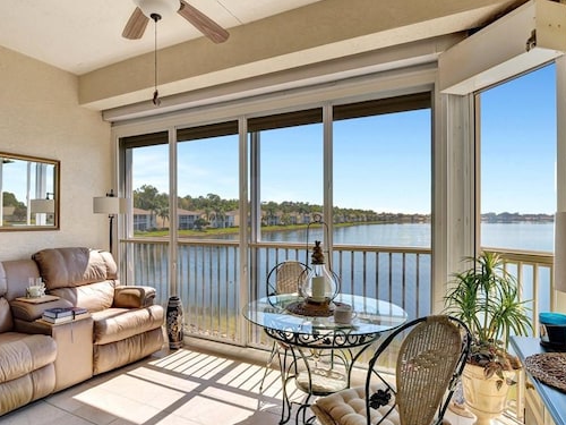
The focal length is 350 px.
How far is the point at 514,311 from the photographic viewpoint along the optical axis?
7.67 feet

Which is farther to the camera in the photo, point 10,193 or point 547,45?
point 10,193

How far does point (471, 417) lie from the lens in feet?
8.37

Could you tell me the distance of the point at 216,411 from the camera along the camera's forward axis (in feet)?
8.38

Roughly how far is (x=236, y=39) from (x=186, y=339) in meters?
3.23

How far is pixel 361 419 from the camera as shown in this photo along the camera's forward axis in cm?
159

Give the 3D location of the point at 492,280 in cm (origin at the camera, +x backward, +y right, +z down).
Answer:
(-244, 144, 47)

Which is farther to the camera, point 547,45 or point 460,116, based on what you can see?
point 460,116

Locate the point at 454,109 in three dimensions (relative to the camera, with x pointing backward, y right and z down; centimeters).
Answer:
(-282, 134, -80)

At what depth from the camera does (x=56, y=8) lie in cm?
281

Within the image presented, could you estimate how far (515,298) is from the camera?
2.55m

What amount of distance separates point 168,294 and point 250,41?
9.98 feet

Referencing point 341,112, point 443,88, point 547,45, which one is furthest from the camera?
point 341,112

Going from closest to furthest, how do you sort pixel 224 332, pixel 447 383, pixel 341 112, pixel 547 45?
pixel 447 383 < pixel 547 45 < pixel 341 112 < pixel 224 332

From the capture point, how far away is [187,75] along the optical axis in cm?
337

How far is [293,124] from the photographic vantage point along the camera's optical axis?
357cm

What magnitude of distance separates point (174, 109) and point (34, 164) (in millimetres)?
1622

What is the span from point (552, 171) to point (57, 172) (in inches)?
182

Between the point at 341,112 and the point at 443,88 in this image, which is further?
the point at 341,112

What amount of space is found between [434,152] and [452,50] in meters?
0.75

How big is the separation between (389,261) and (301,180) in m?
1.15

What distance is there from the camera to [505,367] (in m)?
2.22

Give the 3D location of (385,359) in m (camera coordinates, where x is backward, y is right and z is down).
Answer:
(-3.19, 0.93, 1.34)
